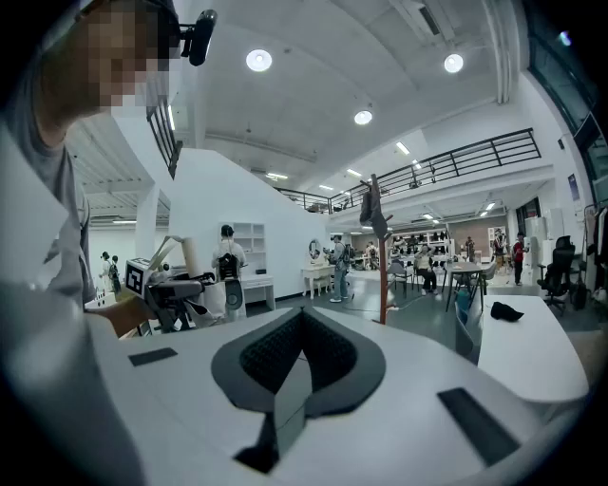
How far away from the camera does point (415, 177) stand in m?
3.583

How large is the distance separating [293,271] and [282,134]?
5041 millimetres

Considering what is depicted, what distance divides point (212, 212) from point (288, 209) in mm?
1834

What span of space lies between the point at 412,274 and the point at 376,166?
572.2 cm

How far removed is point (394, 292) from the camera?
10.651ft

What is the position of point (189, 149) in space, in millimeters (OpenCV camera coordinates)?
(-2550, -2013, 2362)

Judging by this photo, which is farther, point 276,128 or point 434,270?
point 276,128

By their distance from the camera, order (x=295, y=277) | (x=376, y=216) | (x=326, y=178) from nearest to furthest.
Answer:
1. (x=376, y=216)
2. (x=295, y=277)
3. (x=326, y=178)

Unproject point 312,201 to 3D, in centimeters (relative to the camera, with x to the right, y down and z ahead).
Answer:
(35.5, -174.0, 639.2)

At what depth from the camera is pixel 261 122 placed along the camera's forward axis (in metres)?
4.108

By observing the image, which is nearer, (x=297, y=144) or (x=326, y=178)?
(x=297, y=144)

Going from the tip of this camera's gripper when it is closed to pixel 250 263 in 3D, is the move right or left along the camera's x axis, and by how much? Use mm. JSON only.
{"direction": "left", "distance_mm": 1157}

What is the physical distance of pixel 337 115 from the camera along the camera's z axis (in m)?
3.842

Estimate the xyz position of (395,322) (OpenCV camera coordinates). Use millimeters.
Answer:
(1478, 1336, 1903)

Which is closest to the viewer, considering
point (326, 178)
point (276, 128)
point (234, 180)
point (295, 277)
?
point (234, 180)

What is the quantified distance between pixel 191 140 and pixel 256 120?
2.239 metres

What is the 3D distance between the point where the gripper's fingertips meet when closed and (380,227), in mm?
746

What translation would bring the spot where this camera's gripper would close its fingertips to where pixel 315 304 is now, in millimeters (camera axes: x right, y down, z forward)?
(270, 1412, 2983)

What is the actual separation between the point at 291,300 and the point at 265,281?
1024mm

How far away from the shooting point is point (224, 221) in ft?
8.791

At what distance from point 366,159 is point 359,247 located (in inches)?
186.98

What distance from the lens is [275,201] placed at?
11.388 ft

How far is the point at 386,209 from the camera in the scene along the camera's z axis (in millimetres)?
4280

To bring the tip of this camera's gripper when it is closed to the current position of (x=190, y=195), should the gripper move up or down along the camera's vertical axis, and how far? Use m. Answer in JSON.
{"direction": "up", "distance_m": 0.954}

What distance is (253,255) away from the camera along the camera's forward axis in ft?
9.794

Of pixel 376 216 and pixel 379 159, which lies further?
pixel 379 159

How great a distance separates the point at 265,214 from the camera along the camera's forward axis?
3.230 metres
